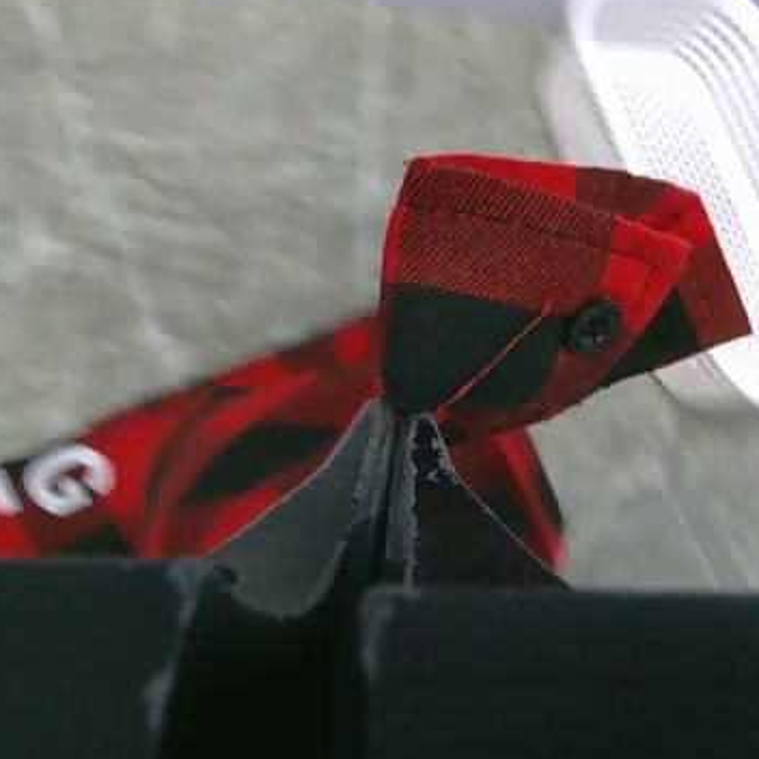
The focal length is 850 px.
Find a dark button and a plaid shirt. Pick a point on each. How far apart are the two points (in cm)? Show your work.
Dark button: pixel (598, 322), depth ~ 14.1 cm
Plaid shirt: pixel (540, 283), depth ~ 13.6 cm
Difference across the image ~ 1.2 cm
Depth difference = 14.1 - 13.6 = 0.5 cm
Total distance = sqrt(difference across the image**2 + depth difference**2) = sqrt(1.2**2 + 0.5**2) = 1.3 cm
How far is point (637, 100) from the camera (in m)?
0.73
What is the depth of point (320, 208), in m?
0.55
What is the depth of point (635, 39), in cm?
72.5
